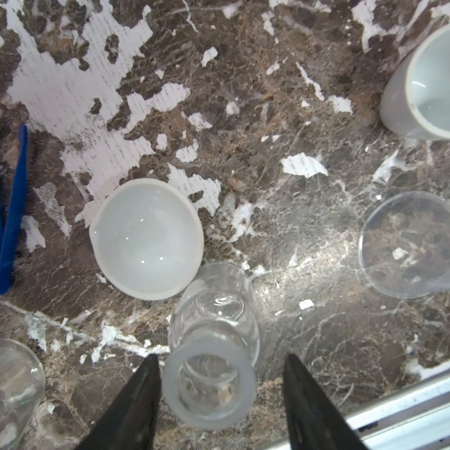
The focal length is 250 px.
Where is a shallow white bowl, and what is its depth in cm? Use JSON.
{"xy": [147, 237], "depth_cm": 15.2}
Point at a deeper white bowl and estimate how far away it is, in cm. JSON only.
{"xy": [449, 78], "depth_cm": 12.7}
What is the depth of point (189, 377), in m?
0.096
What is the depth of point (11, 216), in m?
0.164
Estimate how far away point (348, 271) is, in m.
0.161
